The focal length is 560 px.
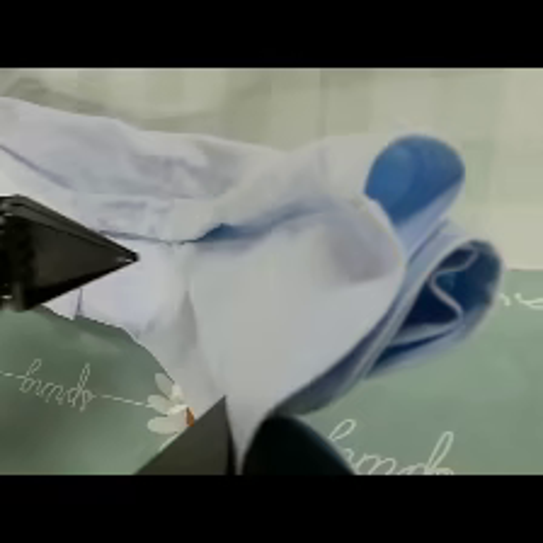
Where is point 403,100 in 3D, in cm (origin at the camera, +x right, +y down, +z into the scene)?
(11.0, -13.1, 36.3)

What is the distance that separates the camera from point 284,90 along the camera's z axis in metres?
0.403

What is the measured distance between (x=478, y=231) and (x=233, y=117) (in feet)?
0.647

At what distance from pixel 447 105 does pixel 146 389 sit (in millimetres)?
317

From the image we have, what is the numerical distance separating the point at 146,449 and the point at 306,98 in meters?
0.314

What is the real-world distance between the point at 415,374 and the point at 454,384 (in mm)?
25

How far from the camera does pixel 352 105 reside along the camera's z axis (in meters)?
0.380

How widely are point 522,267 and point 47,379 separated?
419 millimetres

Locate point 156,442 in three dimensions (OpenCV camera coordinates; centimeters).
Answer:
(-6.8, 12.1, 47.6)

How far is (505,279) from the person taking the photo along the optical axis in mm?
340

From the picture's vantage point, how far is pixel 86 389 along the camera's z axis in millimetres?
514

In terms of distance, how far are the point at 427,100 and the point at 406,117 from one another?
16 mm

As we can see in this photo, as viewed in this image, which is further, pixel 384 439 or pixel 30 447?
pixel 30 447

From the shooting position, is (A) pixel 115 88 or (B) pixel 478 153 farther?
(A) pixel 115 88

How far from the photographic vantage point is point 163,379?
0.470m

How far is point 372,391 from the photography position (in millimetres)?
384

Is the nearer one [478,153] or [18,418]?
[478,153]

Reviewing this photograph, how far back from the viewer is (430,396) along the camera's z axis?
36.5 centimetres

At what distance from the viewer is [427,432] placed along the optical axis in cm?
36.7

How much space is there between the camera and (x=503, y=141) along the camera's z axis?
33.7 cm

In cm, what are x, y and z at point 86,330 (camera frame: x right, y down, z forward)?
(-13.8, 2.7, 51.1)
